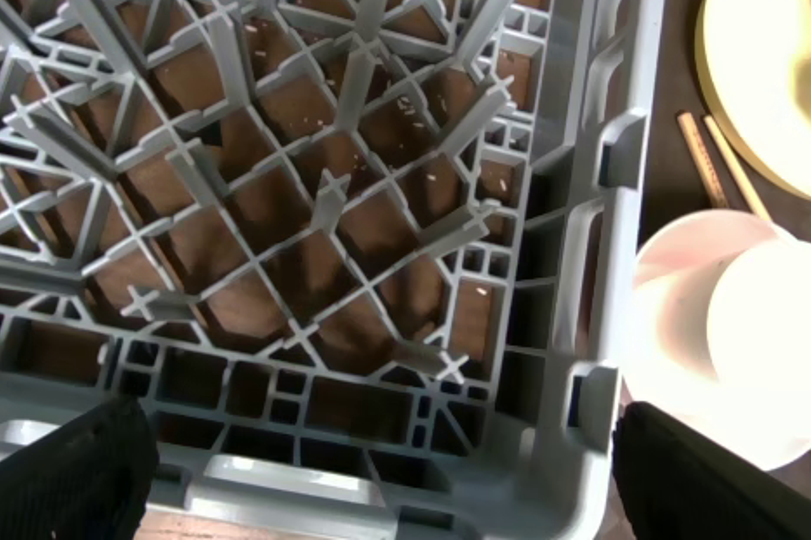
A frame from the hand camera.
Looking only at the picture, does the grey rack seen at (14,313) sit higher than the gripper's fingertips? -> Yes
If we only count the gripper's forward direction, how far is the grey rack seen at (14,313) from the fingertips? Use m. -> About 0.133m
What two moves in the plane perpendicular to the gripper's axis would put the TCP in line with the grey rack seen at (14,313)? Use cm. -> Left: 16.1cm, down: 7.0cm
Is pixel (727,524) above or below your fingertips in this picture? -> Below
